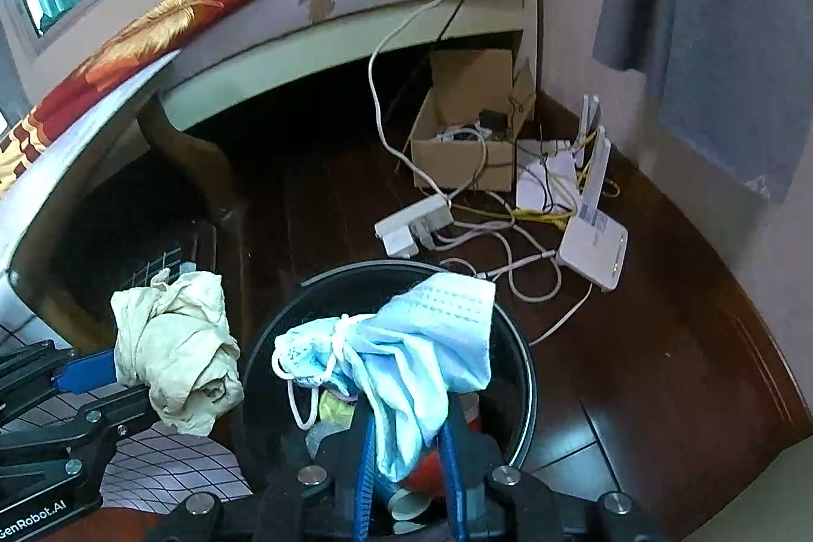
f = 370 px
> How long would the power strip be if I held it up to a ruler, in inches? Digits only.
5.1
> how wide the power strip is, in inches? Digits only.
3.1
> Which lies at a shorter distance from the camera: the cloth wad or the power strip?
cloth wad
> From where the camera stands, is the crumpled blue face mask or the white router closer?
crumpled blue face mask
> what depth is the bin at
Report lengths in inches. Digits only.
10.5
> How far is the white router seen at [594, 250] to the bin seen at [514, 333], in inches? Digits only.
14.7
